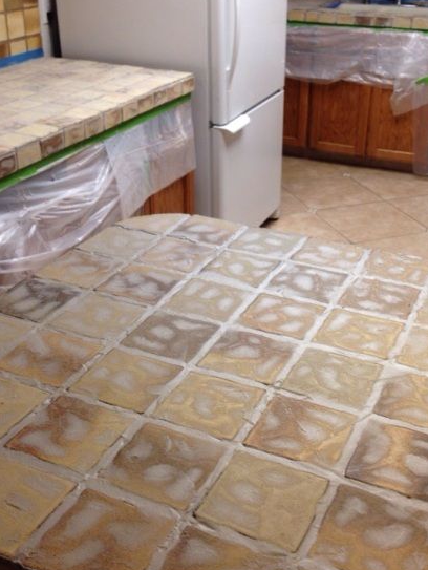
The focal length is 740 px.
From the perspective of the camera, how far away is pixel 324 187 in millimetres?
3909

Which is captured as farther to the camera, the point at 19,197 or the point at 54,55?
the point at 54,55

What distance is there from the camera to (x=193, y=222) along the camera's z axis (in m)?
1.50

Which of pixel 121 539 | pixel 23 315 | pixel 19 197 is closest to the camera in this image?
pixel 121 539

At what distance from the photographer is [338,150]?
163 inches

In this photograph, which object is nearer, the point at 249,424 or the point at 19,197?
the point at 249,424

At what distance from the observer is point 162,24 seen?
8.63 ft

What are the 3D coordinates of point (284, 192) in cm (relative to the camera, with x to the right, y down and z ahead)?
(37, -48, 384)

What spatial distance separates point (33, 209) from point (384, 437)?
4.47 ft

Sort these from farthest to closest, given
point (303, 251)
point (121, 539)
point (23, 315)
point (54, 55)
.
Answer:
point (54, 55) → point (303, 251) → point (23, 315) → point (121, 539)

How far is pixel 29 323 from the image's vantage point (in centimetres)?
112

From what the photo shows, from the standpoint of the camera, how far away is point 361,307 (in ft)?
3.79

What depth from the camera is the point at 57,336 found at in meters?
1.09

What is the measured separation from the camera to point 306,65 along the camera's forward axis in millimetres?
3919

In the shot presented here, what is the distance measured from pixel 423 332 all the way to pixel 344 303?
5.3 inches

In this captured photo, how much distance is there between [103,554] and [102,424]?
7.9 inches

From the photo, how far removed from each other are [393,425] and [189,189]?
1.99 metres

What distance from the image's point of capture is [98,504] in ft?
2.59

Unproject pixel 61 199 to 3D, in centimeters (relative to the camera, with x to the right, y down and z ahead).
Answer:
(-43, -24, 208)

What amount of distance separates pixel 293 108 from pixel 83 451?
11.6ft

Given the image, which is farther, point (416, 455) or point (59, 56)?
point (59, 56)

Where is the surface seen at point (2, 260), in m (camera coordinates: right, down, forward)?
(-0.53, -0.06, 1.88)

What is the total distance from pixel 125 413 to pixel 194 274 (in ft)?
1.30
